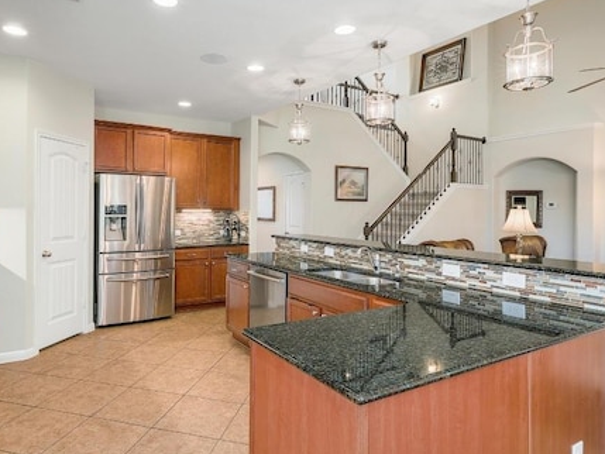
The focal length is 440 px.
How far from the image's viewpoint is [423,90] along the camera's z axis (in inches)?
385

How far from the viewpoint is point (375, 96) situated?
3.47m

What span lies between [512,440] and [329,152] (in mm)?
6697

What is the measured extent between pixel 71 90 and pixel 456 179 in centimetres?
657

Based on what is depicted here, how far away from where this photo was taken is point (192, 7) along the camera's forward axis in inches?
116

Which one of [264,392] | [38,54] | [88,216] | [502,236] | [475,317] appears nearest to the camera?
[264,392]

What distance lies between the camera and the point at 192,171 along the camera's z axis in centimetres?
615

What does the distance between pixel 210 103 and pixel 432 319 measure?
4.35 meters

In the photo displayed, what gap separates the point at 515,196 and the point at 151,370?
7.33m

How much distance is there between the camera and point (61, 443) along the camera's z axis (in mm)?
2459

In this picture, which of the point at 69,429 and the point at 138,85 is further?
the point at 138,85

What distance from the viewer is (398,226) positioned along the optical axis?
8557 millimetres

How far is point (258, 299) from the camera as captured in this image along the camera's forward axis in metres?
4.03

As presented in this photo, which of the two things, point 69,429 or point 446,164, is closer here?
point 69,429

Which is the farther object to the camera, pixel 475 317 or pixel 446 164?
pixel 446 164

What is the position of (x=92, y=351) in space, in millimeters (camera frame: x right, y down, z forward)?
(-2066, 1225, 4092)

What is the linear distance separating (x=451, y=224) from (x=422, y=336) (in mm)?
6792

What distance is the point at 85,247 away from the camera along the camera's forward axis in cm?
464

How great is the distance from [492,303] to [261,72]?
304 cm

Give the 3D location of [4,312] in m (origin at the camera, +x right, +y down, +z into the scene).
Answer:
(-2.70, 0.77, 3.71)

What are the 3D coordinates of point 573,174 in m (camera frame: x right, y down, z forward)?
(4.55, -0.88, 8.07)

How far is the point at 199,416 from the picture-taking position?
114 inches

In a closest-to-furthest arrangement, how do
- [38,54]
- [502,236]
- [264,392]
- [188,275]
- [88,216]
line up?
[264,392] < [38,54] < [88,216] < [188,275] < [502,236]
